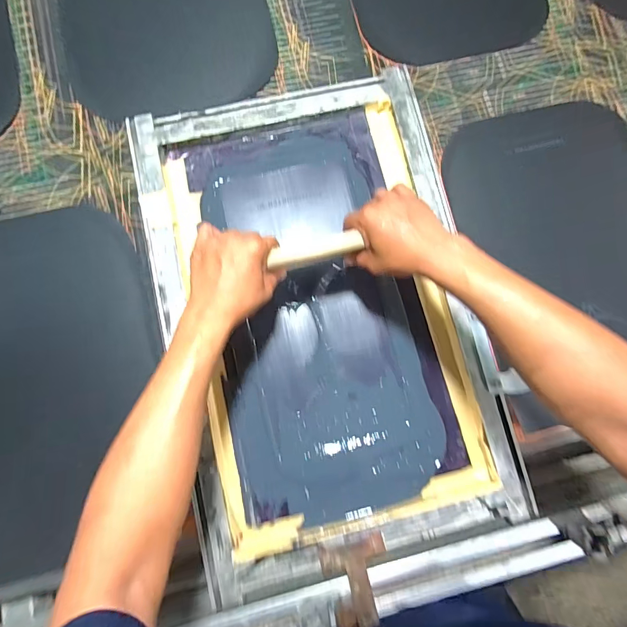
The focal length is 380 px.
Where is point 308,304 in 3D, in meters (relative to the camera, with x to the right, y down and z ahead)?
(-0.006, -0.014, 0.533)

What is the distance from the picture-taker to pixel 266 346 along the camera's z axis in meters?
0.534

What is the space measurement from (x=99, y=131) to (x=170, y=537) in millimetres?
557

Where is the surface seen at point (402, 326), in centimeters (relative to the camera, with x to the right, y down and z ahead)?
(12.9, 1.8, 54.3)

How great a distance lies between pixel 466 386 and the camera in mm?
531

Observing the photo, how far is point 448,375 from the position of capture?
21.25 inches

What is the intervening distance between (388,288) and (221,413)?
292 millimetres

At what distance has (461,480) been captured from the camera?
0.516 m

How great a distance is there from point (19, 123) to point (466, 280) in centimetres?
67.0

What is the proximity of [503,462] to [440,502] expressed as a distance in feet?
0.323

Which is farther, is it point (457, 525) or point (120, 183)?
point (120, 183)

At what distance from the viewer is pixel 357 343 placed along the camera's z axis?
533mm

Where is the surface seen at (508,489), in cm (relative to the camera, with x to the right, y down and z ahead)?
(25.5, 22.8, 50.3)

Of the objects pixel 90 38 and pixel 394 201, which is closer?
pixel 394 201

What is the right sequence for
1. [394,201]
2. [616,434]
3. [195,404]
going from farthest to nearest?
[394,201] > [195,404] > [616,434]

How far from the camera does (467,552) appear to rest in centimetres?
50.5

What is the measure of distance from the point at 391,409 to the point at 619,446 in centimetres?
28.1

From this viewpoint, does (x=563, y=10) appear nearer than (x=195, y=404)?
No

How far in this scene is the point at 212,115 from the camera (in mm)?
534

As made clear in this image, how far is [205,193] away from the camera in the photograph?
1.800 ft

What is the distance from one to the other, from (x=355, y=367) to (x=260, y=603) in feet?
1.021

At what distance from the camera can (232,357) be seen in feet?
1.741

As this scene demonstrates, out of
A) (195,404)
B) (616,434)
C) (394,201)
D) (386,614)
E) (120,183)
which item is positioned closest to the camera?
(616,434)
